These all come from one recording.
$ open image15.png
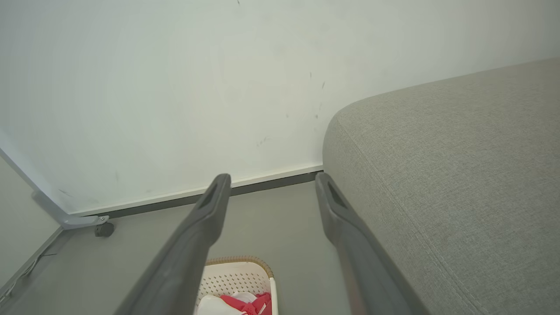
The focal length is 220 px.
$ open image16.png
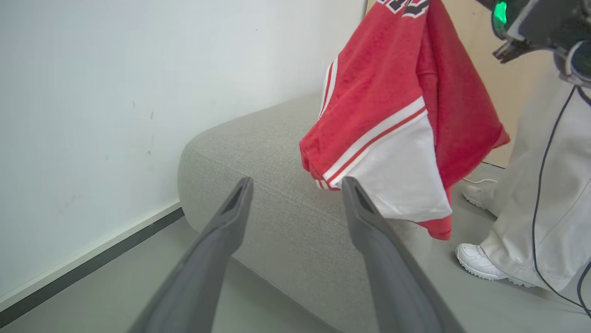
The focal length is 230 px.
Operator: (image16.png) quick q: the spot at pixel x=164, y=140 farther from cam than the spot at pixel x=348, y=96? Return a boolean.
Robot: True
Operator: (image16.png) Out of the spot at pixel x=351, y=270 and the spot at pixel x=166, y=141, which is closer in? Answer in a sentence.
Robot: Between the spot at pixel x=351, y=270 and the spot at pixel x=166, y=141, the one that comes first in depth is the spot at pixel x=351, y=270.
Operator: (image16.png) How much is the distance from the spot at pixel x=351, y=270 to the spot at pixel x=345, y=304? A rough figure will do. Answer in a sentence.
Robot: The spot at pixel x=345, y=304 lies at a distance from the spot at pixel x=351, y=270 of about 7 cm.
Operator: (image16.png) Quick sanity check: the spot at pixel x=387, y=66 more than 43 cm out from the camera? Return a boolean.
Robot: False
